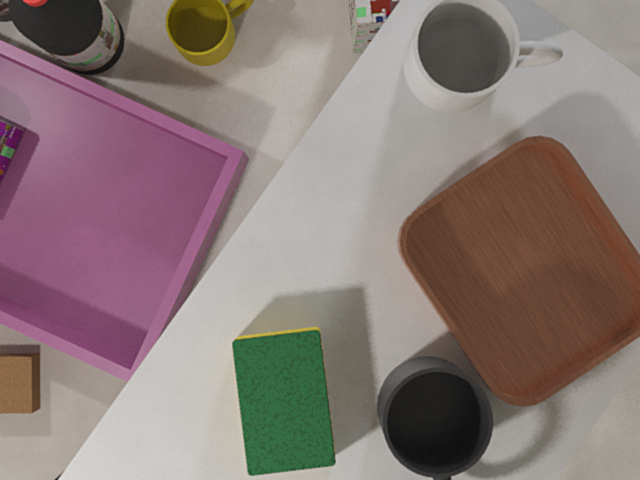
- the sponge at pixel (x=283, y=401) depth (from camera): 882 mm
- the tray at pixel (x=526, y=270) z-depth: 918 mm
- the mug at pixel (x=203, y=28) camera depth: 1548 mm
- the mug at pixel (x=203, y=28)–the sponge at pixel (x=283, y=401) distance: 777 mm
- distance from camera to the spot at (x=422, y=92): 882 mm
